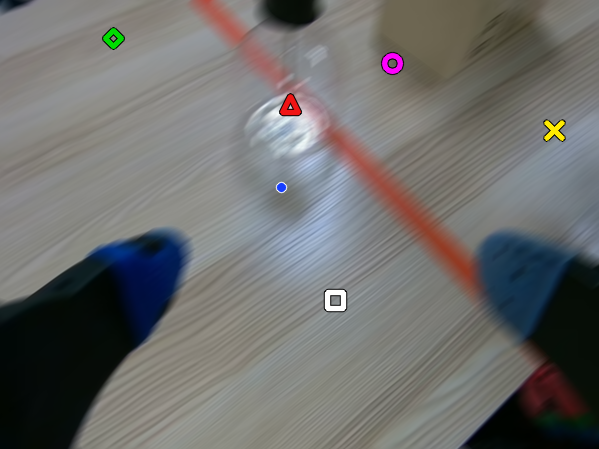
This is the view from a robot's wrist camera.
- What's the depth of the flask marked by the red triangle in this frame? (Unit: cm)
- 27.6 cm.
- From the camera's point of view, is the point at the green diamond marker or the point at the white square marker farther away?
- The point at the green diamond marker.
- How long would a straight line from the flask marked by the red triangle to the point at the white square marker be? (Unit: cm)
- 15.1 cm.
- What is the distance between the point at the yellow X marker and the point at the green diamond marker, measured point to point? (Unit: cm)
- 46.0 cm.
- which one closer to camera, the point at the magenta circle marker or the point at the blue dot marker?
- The point at the blue dot marker.
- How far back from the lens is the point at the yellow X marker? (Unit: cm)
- 35.2 cm.
